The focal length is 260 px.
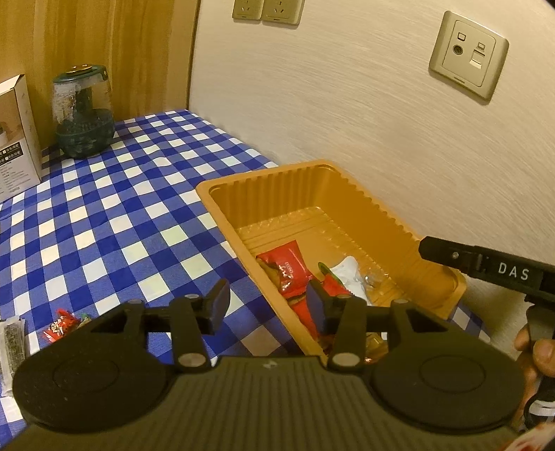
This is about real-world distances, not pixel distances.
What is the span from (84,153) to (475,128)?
60.4 cm

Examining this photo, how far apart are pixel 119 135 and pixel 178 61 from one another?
0.230 metres

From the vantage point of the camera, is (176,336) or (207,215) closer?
(176,336)

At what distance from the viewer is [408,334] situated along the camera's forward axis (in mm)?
67

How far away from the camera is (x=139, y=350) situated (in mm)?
58

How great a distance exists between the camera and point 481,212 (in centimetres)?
25.8

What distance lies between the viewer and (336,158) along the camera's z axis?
38.8 centimetres

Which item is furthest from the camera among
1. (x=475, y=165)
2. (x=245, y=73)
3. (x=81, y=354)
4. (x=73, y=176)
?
(x=245, y=73)

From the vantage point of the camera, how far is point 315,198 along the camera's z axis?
39.3 centimetres

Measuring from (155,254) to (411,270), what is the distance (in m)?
0.312

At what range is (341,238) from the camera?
36.0 cm

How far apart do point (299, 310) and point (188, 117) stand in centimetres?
52.0

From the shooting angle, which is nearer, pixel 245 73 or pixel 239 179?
pixel 239 179

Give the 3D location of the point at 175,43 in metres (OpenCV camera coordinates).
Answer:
(-0.232, -0.421, 0.468)

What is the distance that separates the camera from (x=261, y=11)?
13.68 inches

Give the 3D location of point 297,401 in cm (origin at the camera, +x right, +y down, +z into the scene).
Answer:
(0.5, 3.8, 4.8)

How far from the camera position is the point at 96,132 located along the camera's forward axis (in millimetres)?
366
